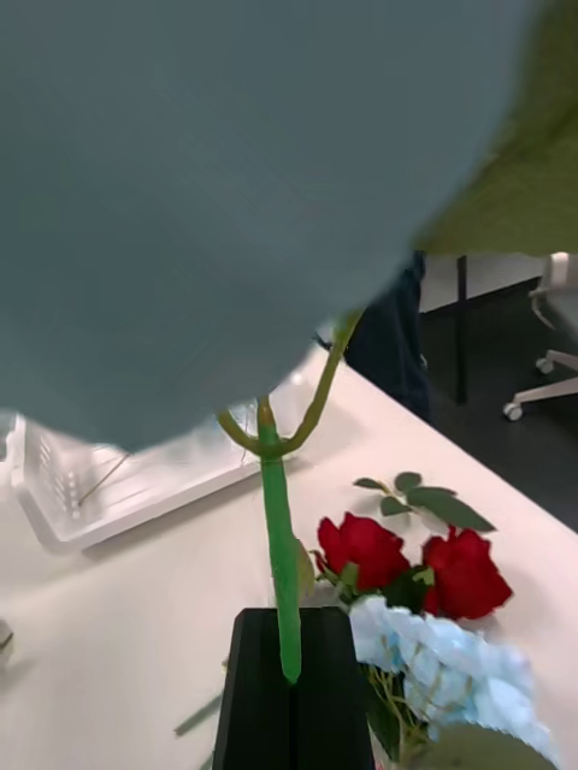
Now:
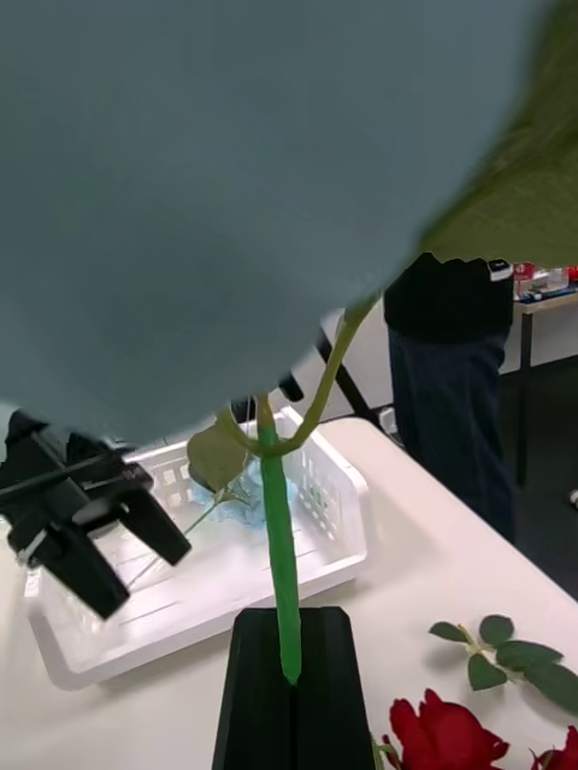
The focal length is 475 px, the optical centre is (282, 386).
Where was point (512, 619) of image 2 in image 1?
[421, 474]
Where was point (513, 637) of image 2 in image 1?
[420, 485]
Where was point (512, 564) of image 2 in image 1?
[425, 436]
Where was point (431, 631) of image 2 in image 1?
[354, 483]
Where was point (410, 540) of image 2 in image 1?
[343, 427]
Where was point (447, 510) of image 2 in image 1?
[375, 402]
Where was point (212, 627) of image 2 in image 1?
[179, 499]
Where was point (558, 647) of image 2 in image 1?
[453, 488]
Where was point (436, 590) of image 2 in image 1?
[363, 460]
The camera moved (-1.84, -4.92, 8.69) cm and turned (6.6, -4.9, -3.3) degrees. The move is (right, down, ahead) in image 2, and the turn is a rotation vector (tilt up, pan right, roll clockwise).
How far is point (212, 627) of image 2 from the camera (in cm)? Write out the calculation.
Same point in image 1: (179, 499)
Lens distortion: small
With the camera's turn undone = (179, 499) rotated by (-6.6, 4.9, 3.3) degrees = (210, 551)
Shift in y = 551 - 627 = -76 px
Pixels from centre = 551 - 386 = 165 px
Depth = (focal length * move down - pixels from centre * move ahead) / shift = (475 * (-4.92) - 165 * 8.69) / (-76) = (-2337 - 1433.85) / (-76) = -3770.85 / (-76) = 49.6 cm
